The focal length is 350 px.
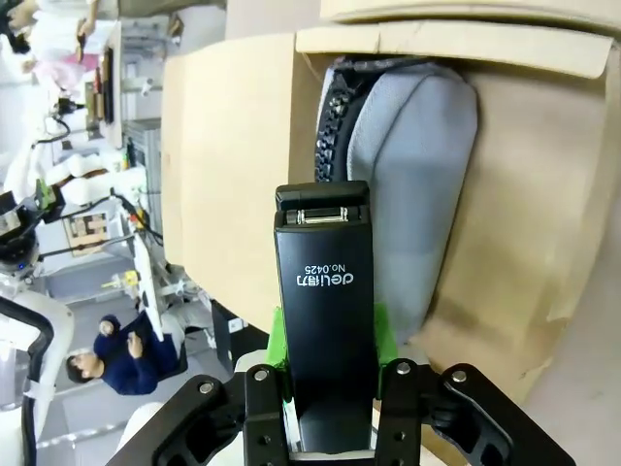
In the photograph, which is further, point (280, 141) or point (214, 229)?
point (214, 229)

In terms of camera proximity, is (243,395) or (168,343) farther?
(168,343)

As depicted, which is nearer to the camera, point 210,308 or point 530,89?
point 530,89

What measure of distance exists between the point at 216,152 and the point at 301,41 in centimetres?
13.0

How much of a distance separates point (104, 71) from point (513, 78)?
1837 millimetres

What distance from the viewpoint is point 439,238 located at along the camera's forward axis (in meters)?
0.221

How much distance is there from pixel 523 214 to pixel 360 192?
141 mm

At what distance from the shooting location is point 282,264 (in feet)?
0.343

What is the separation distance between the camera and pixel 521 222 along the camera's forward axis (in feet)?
0.627

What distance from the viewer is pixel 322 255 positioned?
10.3 centimetres

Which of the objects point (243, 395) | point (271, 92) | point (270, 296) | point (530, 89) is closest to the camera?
point (243, 395)

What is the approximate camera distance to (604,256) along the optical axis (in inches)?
5.95

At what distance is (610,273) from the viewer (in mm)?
149

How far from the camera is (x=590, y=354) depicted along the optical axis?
16.4cm

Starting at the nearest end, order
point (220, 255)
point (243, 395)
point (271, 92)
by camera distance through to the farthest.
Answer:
1. point (243, 395)
2. point (271, 92)
3. point (220, 255)

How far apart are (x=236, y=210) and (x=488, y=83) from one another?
0.211 metres

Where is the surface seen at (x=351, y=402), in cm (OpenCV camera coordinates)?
(1.4, 5.6, 11.3)

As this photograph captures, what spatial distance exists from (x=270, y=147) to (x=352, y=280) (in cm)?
15.9

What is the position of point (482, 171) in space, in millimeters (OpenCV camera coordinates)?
(111, -44, 206)

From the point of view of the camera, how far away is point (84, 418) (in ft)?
7.978

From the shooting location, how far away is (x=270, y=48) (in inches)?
8.42

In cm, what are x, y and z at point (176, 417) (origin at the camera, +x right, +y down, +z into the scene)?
(-3.8, 5.1, 8.7)

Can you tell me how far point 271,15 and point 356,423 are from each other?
403 mm
